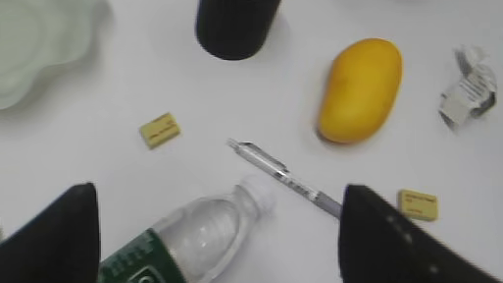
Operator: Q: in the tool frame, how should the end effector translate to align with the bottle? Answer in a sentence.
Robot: The alignment correction needed for the bottle in the gripper's own frame is 23 mm to the left and 166 mm down.
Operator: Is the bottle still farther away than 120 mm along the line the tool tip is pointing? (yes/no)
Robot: yes
